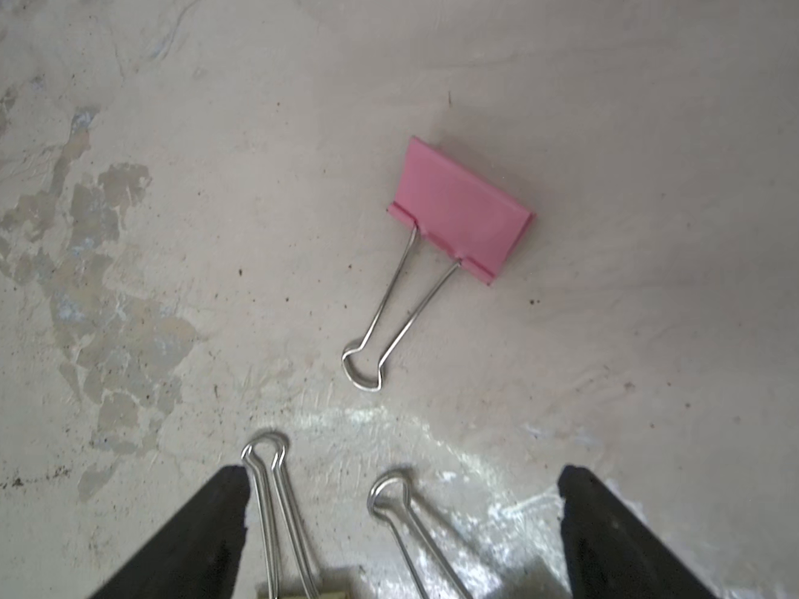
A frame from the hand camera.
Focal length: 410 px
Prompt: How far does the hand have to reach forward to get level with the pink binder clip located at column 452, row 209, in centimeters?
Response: Roughly 8.2 centimeters.

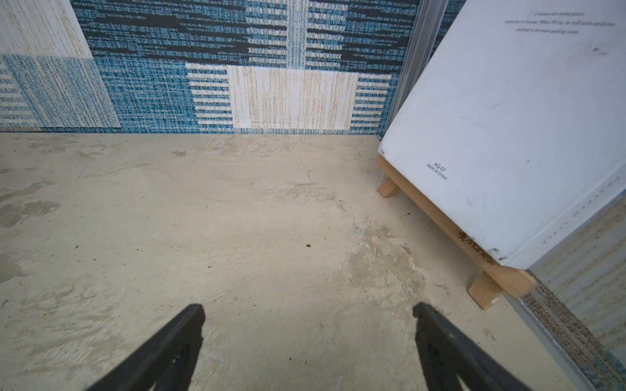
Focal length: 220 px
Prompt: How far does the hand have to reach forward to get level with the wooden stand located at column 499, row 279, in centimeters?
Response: Roughly 7.3 centimeters.

